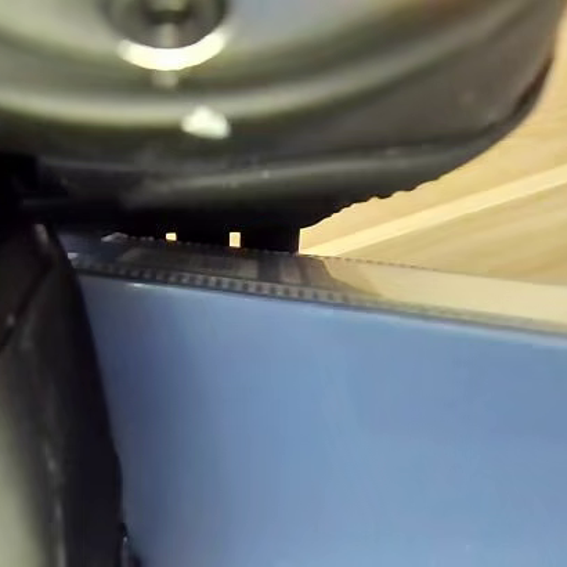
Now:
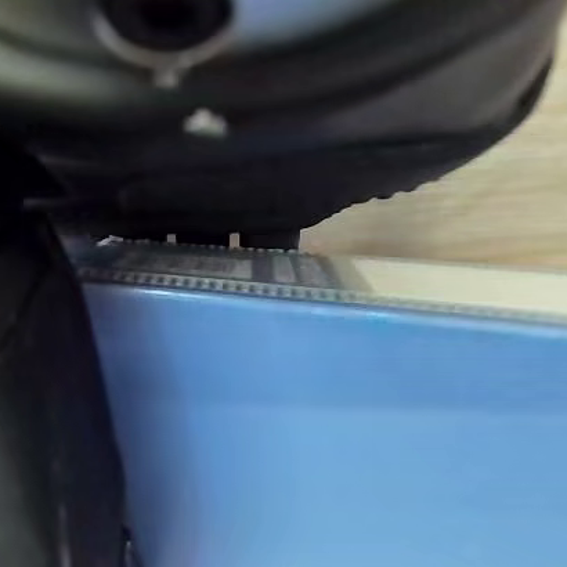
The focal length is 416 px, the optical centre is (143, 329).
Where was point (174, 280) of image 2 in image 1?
moved
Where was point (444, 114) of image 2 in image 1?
on the gripper
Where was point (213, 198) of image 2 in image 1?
on the gripper
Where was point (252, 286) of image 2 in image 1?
moved
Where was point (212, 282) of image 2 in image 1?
moved
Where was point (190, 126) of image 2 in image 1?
on the gripper
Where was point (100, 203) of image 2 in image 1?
on the gripper
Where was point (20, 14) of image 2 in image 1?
on the gripper
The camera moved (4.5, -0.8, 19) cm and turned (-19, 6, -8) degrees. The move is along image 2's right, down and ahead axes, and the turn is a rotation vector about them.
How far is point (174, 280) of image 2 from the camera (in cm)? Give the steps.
In image 1: it moved, so can't triangulate
Estimated depth ≈ 7.3 cm
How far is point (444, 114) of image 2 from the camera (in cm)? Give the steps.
In image 1: it moves with the camera, so can't triangulate
Estimated depth ≈ 5.0 cm
